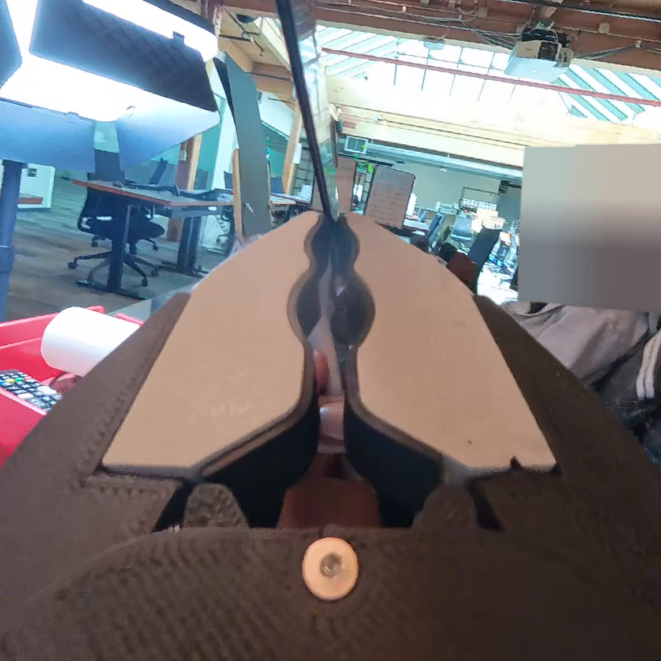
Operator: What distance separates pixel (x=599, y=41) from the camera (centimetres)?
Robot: I'd estimate 417.0 cm.
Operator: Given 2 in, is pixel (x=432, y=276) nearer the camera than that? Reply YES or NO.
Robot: NO
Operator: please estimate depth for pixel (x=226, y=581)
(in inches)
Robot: Somewhere near 2.1 in.
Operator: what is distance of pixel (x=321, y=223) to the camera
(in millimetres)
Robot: About 116 mm from the camera.
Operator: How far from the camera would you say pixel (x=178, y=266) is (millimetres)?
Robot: It's 4355 mm away.
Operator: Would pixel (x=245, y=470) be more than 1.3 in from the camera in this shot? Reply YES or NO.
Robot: YES
